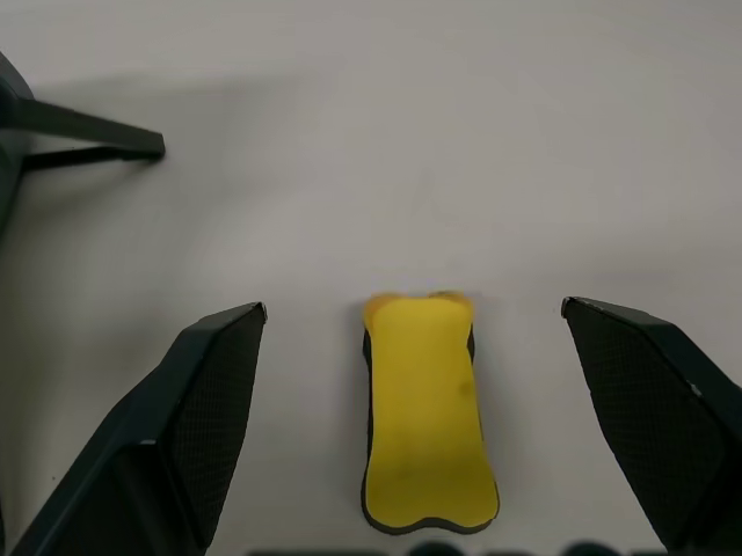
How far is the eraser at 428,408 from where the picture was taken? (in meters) Roughly 0.134 meters.
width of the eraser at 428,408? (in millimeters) Looks like 32 millimeters.
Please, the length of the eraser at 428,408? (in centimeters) 6.8 centimeters or so.
